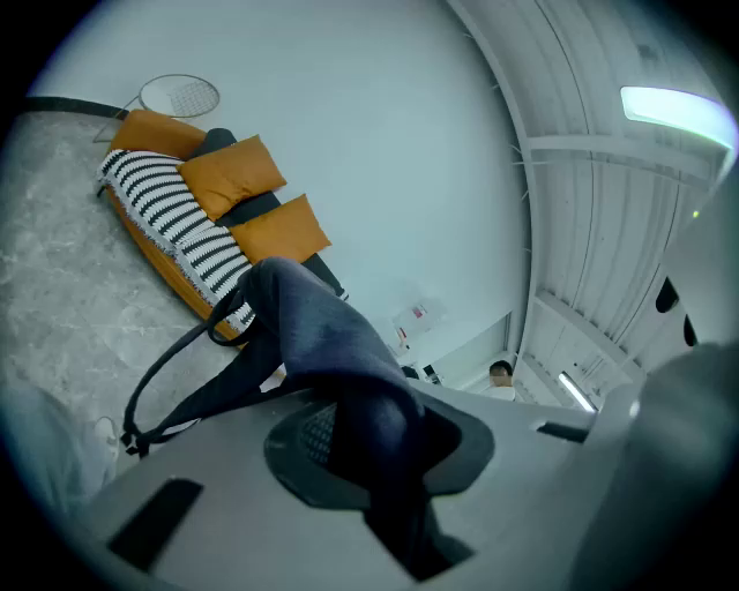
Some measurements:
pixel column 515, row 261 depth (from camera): 177 cm
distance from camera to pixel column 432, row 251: 148 cm
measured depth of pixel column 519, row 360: 303 cm
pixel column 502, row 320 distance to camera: 260 cm
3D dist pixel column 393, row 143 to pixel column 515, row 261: 192 cm
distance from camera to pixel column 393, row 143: 100 cm
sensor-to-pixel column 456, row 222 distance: 139 cm
